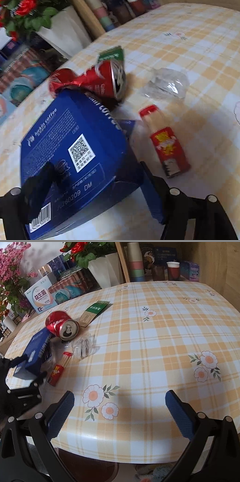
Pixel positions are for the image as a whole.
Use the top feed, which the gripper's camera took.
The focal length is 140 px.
### What's the camera's distance to the green packet at (112, 53)?
(A) 28.7 cm (B) 13.8 cm
A

### Range to the crushed red can at (93, 80)?
(A) 48.4 cm (B) 27.7 cm (C) 15.8 cm
C

### Of the point at (99, 126) and the small bottle at (165, 138), which is a longer way from the camera?
(A) the point at (99, 126) (B) the small bottle at (165, 138)
B

### Find how much deeper the checked tablecloth at (199, 48) is than the point at (139, 128) in this image.
(A) 1.2 cm (B) 8.2 cm (C) 4.3 cm (D) 2.3 cm
C

### What is the Euclidean distance between the checked tablecloth at (199, 48) and the small bottle at (165, 138)?
(A) 19.0 cm (B) 34.7 cm
A

### Range to the point at (44, 181)?
(A) 11.9 cm (B) 7.9 cm (C) 17.9 cm
B

